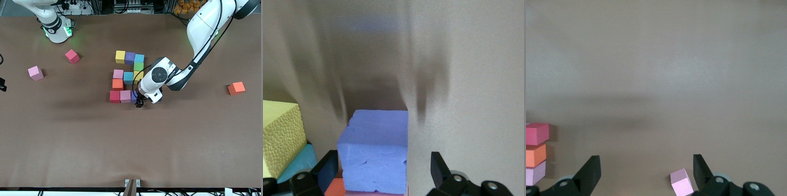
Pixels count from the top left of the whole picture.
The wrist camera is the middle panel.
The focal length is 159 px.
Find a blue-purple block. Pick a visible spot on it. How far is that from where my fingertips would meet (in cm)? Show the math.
Where the fingertips would meet: pixel (384, 159), depth ≈ 16.4 cm
Blue-purple block: pixel (375, 151), depth ≈ 12.8 cm
Ahead = object depth - fingertip depth = 12.8 - 16.4 = -3.6 cm
Right of the fingertips ≈ -0.5 cm
Down from the fingertips ≈ -2.0 cm
Straight-line distance = √(ahead² + right² + down²) = √((-3.6)² + (-0.5)² + (-2.0)²) = 4.1 cm
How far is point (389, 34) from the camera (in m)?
0.145
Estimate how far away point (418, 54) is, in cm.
15.0
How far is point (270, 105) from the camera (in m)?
0.174
